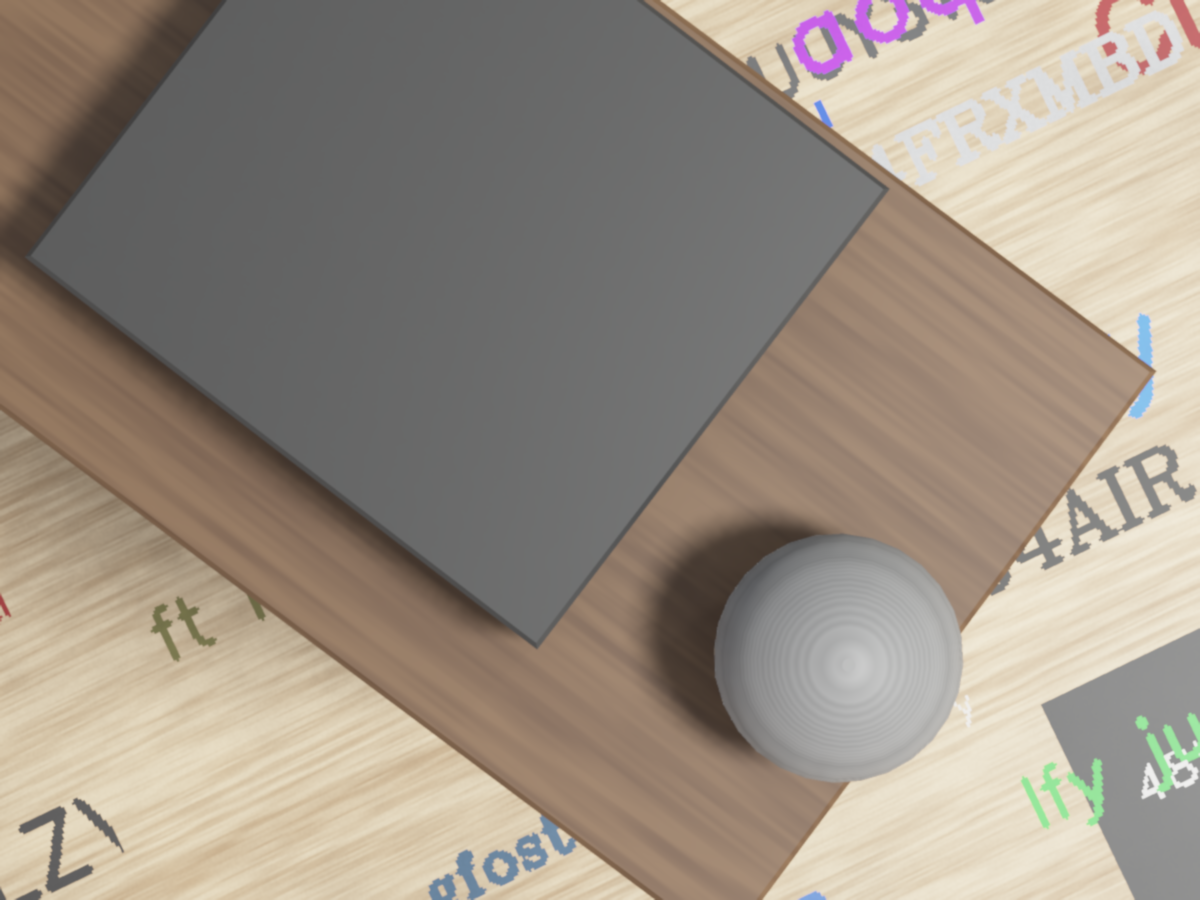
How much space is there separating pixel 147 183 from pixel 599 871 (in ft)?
1.259

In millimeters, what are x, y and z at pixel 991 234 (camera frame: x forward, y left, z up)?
(816, -108, 59)

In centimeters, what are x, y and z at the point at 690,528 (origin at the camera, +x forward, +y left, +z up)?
(49.7, -1.5, -1.3)

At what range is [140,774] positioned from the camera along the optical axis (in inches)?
32.04

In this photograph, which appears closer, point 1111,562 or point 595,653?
point 595,653

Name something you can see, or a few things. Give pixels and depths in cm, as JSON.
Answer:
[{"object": "box", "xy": [463, 260], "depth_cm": 47.2}]

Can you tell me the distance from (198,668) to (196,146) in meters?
0.362

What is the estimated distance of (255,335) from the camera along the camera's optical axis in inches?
18.56

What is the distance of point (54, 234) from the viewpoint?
471mm

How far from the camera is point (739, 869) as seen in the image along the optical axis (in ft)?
1.629

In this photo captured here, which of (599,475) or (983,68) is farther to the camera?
(983,68)

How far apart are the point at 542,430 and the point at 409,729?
0.354 m

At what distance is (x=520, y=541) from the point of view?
0.471 m

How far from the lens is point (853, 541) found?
1.544ft

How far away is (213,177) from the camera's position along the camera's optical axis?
47.2 cm

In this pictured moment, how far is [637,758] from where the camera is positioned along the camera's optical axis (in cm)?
49.7

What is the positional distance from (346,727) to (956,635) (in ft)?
1.213
